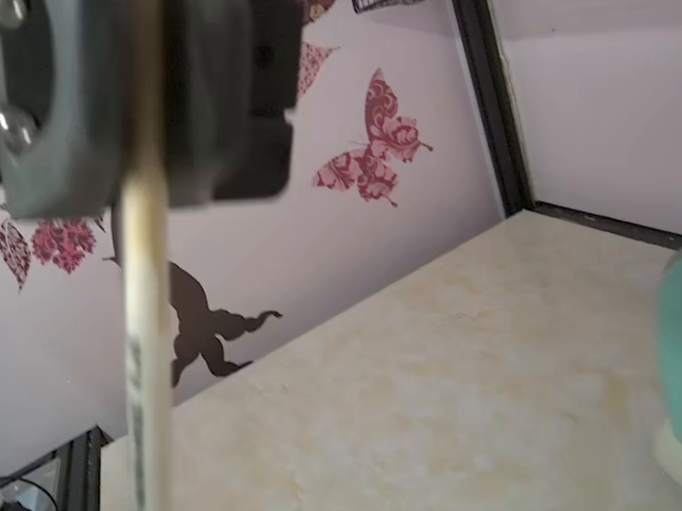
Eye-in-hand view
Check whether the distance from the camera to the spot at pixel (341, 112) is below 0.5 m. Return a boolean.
False
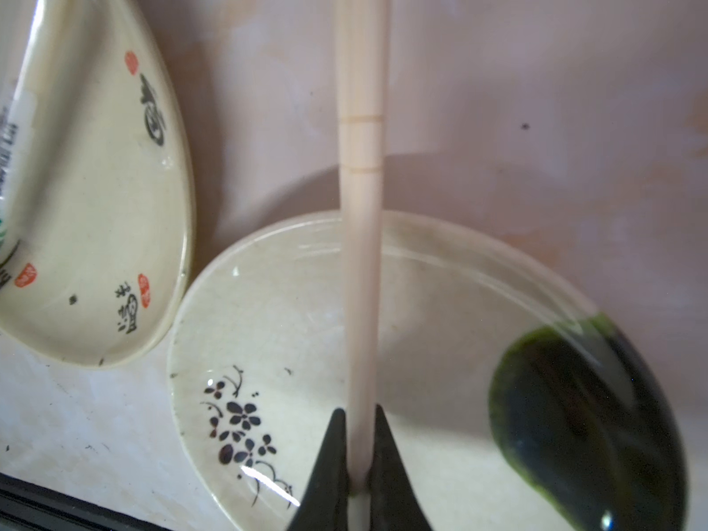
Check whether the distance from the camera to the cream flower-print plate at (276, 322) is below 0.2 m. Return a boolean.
True
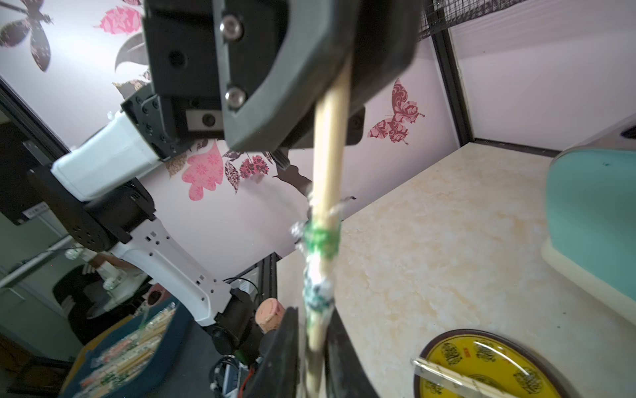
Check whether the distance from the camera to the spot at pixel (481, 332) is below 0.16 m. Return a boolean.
False
